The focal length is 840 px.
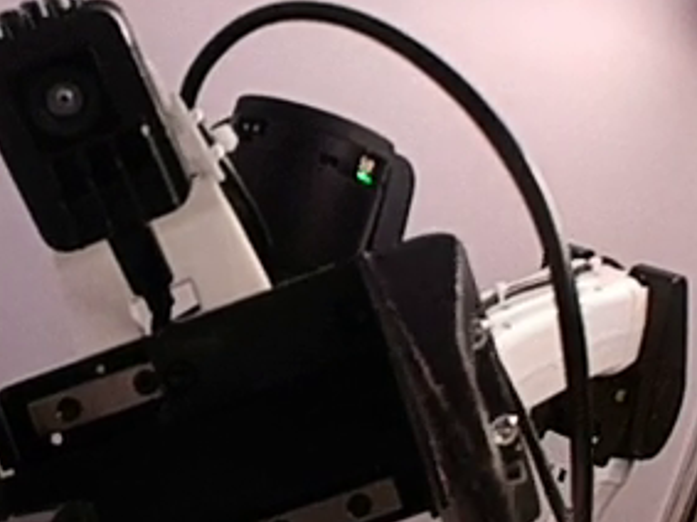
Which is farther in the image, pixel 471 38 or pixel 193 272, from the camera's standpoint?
pixel 471 38

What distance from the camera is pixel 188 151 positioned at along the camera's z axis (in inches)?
7.14

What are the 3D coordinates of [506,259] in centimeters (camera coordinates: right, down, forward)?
(13.9, -0.2, 73.4)

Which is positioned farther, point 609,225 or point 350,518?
point 609,225

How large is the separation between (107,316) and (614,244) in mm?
635

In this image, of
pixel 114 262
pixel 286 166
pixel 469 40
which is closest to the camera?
pixel 114 262

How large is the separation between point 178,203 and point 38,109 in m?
0.037

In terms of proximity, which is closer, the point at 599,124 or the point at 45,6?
the point at 45,6

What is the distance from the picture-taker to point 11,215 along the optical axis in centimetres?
66.9

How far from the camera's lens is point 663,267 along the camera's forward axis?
0.757 metres

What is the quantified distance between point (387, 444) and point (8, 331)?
0.568 m

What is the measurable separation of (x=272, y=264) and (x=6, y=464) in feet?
0.338

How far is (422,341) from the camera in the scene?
14.7 cm

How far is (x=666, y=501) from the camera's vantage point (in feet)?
2.545

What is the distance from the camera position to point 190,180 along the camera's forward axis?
7.14 inches

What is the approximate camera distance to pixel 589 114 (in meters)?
0.737

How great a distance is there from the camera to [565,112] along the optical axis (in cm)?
73.4

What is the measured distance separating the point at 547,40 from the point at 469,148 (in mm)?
126

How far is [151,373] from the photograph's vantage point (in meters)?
0.186

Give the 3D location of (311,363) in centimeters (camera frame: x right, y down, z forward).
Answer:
(-0.8, 2.2, 18.3)

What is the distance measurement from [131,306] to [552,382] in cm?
27.1

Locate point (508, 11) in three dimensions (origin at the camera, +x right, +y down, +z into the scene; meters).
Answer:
(0.146, -0.221, 0.721)

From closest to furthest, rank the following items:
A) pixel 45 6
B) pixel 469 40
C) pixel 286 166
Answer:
pixel 45 6 < pixel 286 166 < pixel 469 40
